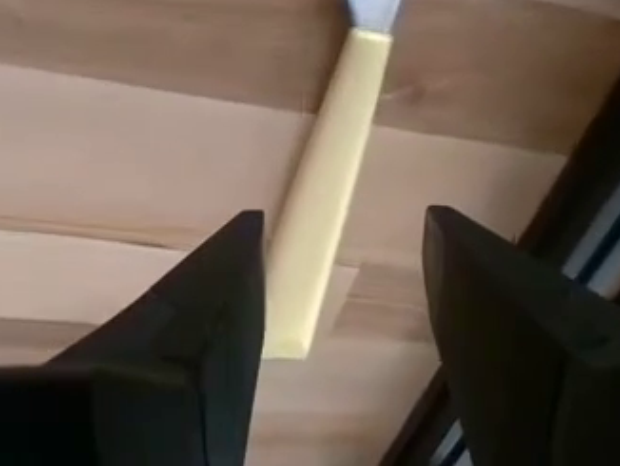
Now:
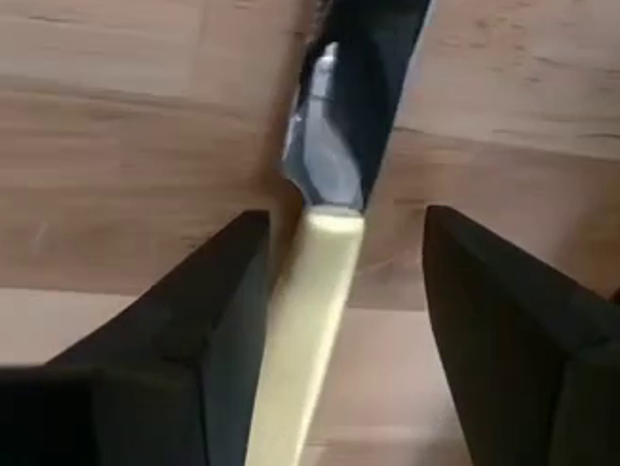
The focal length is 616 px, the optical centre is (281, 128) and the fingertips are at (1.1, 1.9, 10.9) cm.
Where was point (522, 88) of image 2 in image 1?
out of view
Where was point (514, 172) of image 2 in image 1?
[508, 13]
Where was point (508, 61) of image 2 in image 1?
out of view
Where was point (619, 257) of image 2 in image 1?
[586, 97]
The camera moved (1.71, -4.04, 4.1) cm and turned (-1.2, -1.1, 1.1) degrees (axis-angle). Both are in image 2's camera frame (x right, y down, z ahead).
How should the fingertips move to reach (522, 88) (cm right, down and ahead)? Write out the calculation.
In image 1: out of view, so can't triangulate
Depth by eye ~ 9.8 cm
Right of the camera = (x - centre x) * depth / focal length = (522 - 281) * 9.8 / 616 = 3.8 cm
Down from the camera = (y - centre y) * depth / focal length = (88 - 128) * 9.8 / 616 = -0.6 cm
Offset = (right, down, depth) - fingertips = (3.8, -0.6, 9.8) - (1.1, 1.9, 10.9) = (2.7, -2.5, -1.1) cm
Between the fingers? no
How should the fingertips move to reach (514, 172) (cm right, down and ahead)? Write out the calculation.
In image 1: (508, 13)
Lens distortion: small
Without the rotation = (508, 13) rotated by (1.2, 1.1, -1.1) degrees = (520, -6)
Parallax in y = -6 - 172 = -178 px
Pixels from centre = -6 - 128 = -134 px
Depth = (focal length * move down - pixels from centre * move ahead) / parallax = (616 * (-4.04) - (-134) * 4.1) / (-178) = (-2488.64 - (-549.4)) / (-178) = -1939.24 / (-178) = 10.9 cm
Right of the camera = (x - centre x) * depth / focal length = (514 - 281) * 10.9 / 616 = 4.1 cm
Down from the camera = (y - centre y) * depth / focal length = (172 - 128) * 10.9 / 616 = 0.8 cm
Offset = (right, down, depth) - fingertips = (4.1, 0.8, 10.9) - (1.1, 1.9, 10.9) = (3.0, -1.1, 0.0) cm
Between the fingers? maybe
